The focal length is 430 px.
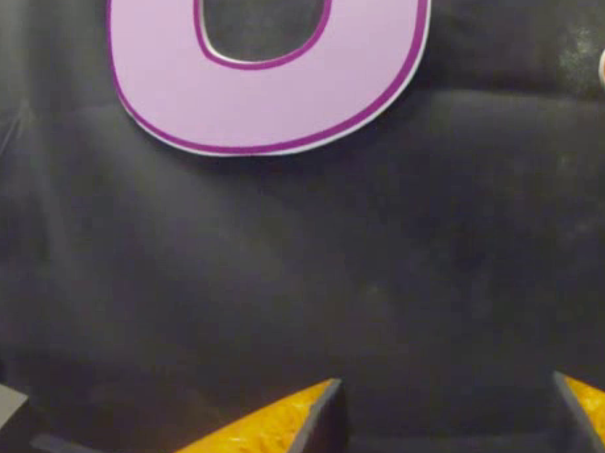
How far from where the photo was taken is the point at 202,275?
0.318 metres

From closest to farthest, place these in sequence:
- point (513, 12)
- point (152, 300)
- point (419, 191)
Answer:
1. point (513, 12)
2. point (419, 191)
3. point (152, 300)

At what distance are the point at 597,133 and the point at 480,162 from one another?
0.255 feet

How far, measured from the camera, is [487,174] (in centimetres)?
23.8

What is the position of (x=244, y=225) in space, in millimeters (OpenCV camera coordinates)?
(-40, 0, 293)

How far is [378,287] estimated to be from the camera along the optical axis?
0.939ft

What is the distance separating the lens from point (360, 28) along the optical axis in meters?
0.220

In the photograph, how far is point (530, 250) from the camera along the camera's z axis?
0.251m

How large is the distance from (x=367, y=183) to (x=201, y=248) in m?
0.133

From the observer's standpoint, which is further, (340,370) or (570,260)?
(340,370)

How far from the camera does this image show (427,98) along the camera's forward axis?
0.231 meters

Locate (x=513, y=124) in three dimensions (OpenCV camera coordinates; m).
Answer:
(0.118, -0.070, 0.222)

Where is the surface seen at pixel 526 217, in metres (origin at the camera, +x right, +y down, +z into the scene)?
(0.138, -0.006, 0.243)

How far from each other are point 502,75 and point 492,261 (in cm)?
13.7

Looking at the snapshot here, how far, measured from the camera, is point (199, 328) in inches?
13.36

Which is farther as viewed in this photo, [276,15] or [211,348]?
[211,348]

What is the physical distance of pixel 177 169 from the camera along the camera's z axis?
29.3 cm

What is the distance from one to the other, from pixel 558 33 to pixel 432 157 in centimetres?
11.5

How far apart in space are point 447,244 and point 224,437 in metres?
0.200

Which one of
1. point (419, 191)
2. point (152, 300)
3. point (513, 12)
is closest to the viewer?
point (513, 12)

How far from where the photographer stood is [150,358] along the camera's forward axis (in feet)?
1.225

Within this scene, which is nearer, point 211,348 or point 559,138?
point 559,138

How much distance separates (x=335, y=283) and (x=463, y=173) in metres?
0.120
